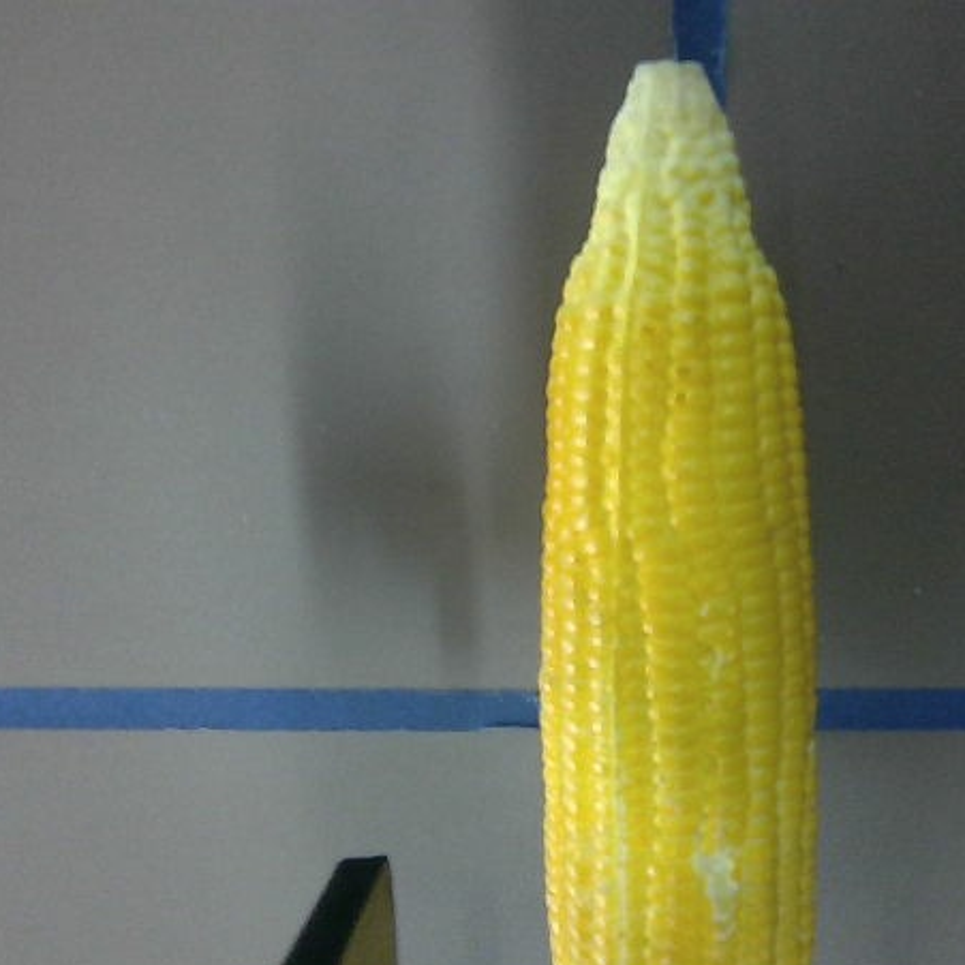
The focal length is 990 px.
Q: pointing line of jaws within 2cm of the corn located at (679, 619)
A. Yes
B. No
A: B
